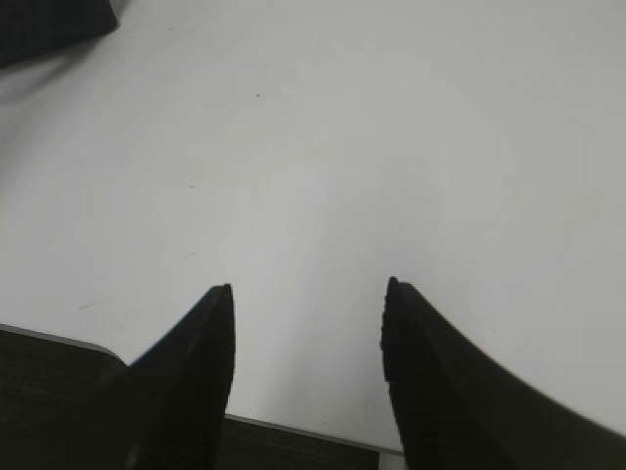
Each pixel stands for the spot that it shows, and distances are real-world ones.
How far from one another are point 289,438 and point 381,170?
0.746ft

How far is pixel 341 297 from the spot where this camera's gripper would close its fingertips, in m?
0.235

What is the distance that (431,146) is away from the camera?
439mm

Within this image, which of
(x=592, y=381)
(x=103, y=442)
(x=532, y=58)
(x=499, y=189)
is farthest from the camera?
(x=532, y=58)

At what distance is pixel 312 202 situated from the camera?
399 mm

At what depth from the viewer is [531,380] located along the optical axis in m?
0.327

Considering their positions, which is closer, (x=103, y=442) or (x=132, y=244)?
(x=103, y=442)

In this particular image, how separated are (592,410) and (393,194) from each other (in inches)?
8.15

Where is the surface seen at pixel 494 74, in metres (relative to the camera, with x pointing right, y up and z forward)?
(0.184, 0.146, 0.497)

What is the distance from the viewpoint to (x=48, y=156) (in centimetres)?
41.0

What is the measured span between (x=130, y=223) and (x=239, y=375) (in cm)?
14.9

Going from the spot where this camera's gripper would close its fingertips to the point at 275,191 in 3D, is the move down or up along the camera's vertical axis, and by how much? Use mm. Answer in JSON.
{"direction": "up", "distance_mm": 47}

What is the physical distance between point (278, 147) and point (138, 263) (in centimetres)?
15.6

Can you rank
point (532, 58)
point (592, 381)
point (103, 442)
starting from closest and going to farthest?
point (103, 442) → point (592, 381) → point (532, 58)

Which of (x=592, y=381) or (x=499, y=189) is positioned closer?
(x=592, y=381)

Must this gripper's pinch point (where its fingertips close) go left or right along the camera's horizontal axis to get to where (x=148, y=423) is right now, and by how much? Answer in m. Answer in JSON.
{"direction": "left", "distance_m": 0.022}

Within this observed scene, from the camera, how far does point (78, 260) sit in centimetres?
35.7

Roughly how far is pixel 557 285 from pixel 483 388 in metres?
0.333

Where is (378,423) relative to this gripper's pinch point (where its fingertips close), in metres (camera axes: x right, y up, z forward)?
(0.041, -0.105, 0.185)

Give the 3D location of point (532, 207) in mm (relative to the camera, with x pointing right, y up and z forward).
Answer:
(183, 8, 407)

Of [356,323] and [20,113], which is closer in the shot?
[356,323]

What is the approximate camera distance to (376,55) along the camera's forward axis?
50.6cm

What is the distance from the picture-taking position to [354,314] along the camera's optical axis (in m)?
0.346

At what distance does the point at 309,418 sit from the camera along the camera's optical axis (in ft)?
1.003

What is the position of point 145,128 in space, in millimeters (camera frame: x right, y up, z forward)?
(-153, 79, 434)

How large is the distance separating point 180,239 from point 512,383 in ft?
1.066

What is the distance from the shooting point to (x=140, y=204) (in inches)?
15.29
